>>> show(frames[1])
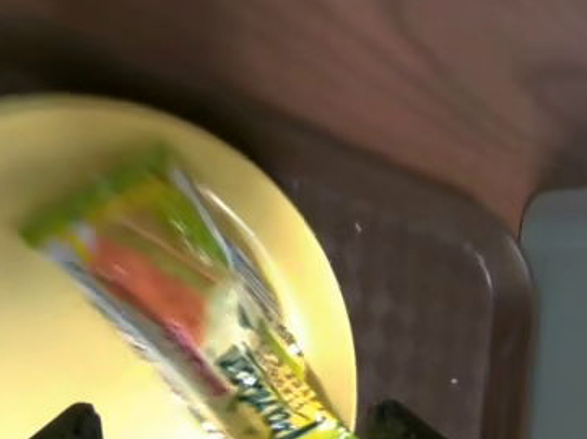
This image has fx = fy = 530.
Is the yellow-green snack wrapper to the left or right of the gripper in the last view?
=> left
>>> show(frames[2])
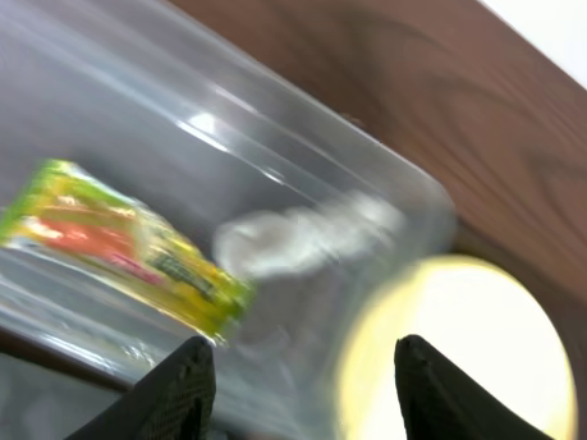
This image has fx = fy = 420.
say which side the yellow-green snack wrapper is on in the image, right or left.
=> left
